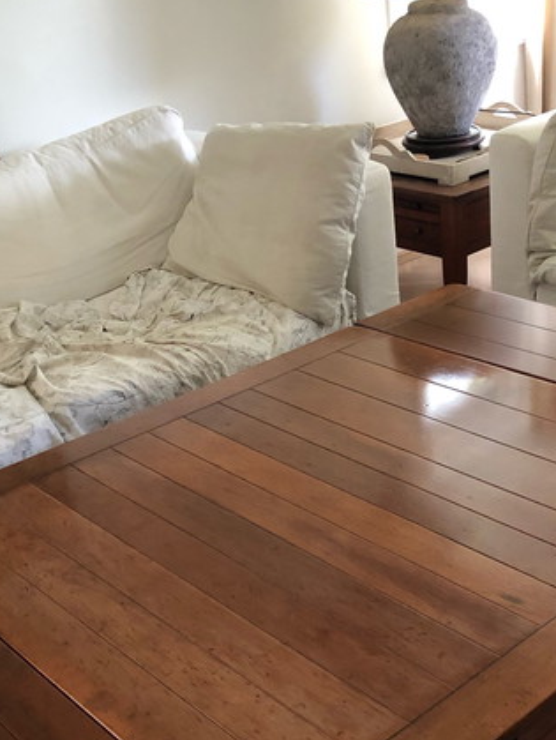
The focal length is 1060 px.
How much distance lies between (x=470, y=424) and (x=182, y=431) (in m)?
0.49

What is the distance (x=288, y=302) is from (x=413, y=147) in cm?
98

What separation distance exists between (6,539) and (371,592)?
564 millimetres

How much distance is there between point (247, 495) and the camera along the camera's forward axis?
5.23 feet

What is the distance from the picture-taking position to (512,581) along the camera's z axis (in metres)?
1.31

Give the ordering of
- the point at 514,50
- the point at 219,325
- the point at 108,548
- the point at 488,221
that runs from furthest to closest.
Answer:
1. the point at 514,50
2. the point at 488,221
3. the point at 219,325
4. the point at 108,548

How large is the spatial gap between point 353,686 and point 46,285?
1736 millimetres

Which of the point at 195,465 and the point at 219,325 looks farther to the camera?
the point at 219,325

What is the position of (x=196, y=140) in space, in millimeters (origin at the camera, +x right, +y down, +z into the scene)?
(-226, -644, 3124)

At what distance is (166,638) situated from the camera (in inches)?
50.7

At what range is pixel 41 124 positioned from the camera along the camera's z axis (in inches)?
122

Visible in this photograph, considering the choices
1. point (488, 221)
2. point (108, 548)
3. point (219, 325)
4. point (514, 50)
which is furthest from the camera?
point (514, 50)

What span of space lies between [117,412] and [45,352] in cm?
28

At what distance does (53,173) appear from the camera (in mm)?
2750

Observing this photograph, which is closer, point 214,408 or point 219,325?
point 214,408

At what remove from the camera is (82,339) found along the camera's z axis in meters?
2.50

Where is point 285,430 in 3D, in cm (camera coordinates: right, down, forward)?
(1, 10, 179)

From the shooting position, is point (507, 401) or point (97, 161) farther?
point (97, 161)

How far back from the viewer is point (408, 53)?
3187 millimetres

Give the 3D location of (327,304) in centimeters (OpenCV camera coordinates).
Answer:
(12, -16, 260)

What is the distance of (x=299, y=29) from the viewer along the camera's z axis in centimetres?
362

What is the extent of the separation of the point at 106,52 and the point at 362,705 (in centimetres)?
248

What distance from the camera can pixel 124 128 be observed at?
2.87 metres
